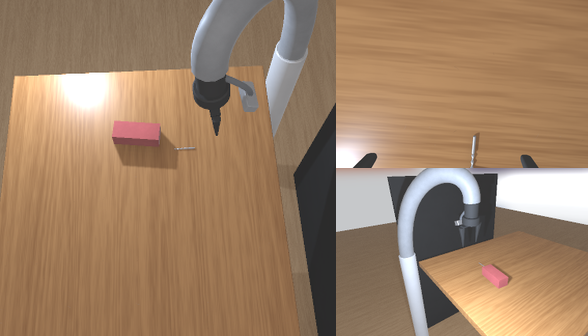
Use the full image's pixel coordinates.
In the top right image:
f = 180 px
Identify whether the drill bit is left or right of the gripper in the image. right
